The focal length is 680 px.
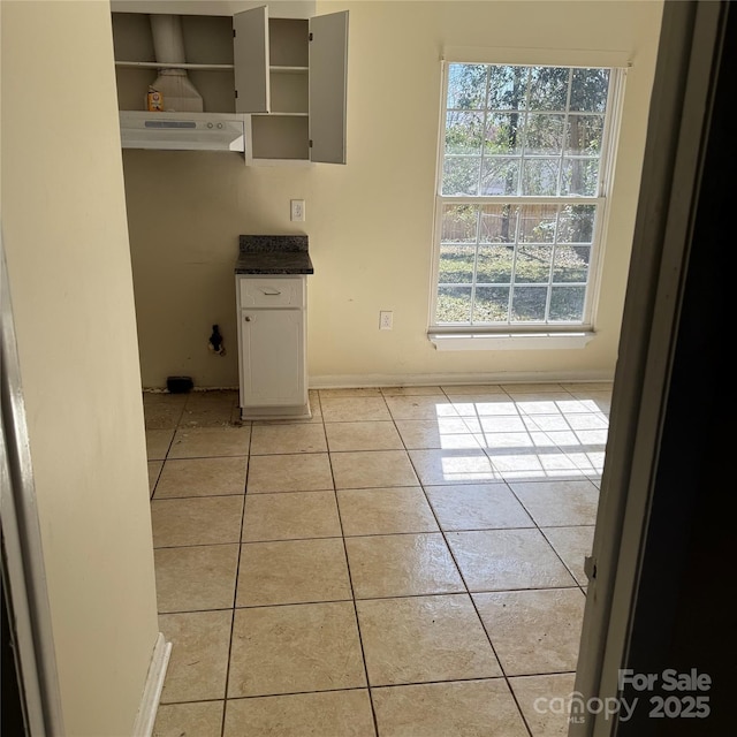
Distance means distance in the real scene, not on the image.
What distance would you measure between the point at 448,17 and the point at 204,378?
2544 millimetres

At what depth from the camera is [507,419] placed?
12.9 ft

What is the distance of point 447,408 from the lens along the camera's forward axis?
161 inches

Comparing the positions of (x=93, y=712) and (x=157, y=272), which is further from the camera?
(x=157, y=272)

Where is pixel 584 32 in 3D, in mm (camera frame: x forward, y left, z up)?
(3918, -1242, 1930)

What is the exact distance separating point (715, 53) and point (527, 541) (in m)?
2.23

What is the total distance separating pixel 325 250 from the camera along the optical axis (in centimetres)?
411

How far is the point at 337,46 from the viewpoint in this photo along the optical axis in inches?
135

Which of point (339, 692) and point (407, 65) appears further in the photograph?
point (407, 65)

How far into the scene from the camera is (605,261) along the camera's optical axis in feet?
14.3

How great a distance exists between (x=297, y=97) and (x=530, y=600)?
9.58ft

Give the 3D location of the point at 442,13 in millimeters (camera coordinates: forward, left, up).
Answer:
(3785, -413, 1974)

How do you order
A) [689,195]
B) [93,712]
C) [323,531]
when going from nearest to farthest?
[689,195] → [93,712] → [323,531]

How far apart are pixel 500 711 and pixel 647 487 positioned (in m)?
1.27

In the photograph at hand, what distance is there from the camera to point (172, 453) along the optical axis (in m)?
3.40

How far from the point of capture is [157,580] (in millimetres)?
2398

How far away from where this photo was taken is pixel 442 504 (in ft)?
9.71

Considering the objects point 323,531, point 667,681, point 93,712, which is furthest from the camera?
point 323,531

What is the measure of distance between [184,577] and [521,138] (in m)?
3.13

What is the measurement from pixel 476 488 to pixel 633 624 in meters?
2.20

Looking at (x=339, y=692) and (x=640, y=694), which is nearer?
(x=640, y=694)

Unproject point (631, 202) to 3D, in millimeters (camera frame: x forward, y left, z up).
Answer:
(4250, -1641, 1038)

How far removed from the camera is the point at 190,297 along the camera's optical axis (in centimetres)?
412
